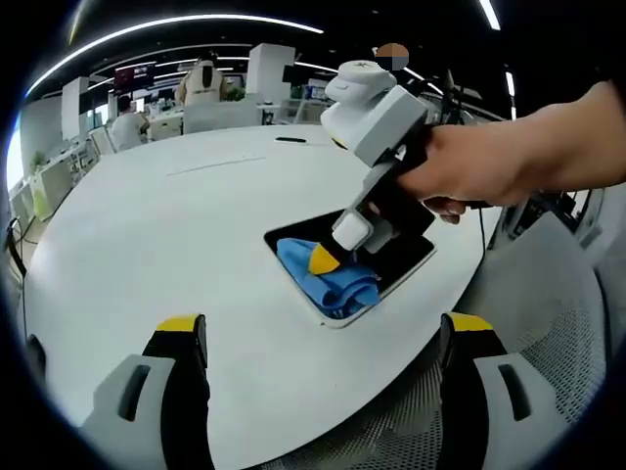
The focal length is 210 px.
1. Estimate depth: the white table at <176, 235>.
Around 282 millimetres.
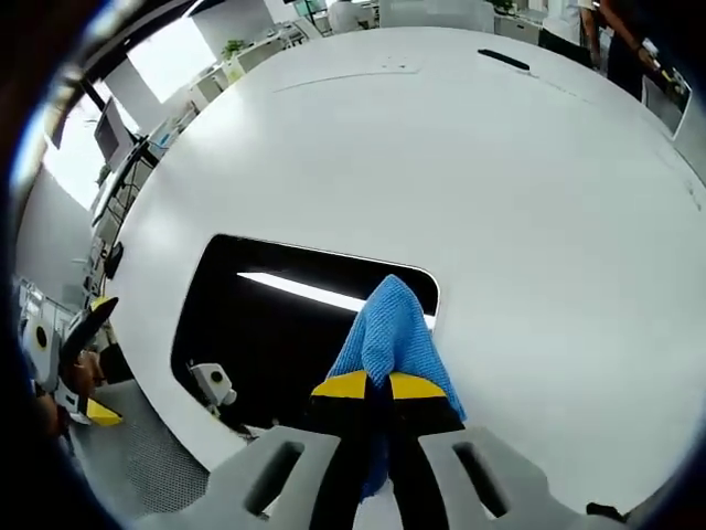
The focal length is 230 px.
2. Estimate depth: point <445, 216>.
Around 159 millimetres.
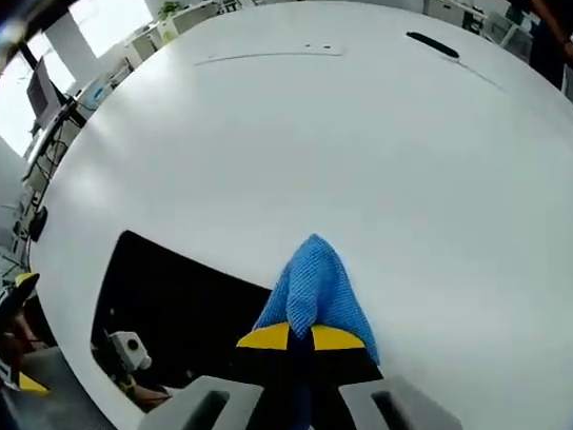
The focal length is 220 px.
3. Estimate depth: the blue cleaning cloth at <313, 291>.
Around 100 millimetres.
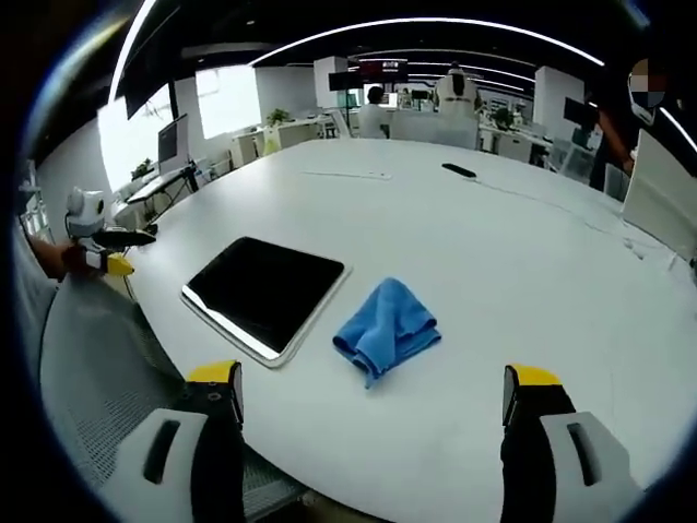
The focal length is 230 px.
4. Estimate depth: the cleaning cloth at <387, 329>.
Around 191 millimetres.
